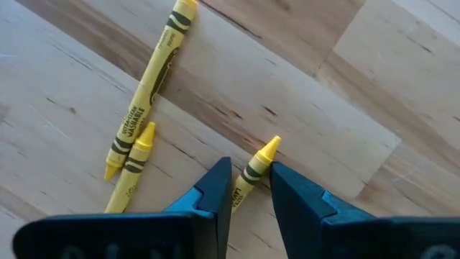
[request] The gripper tips — how far from the yellow crayon at [253, 170]?
[reply] 0.3 centimeters
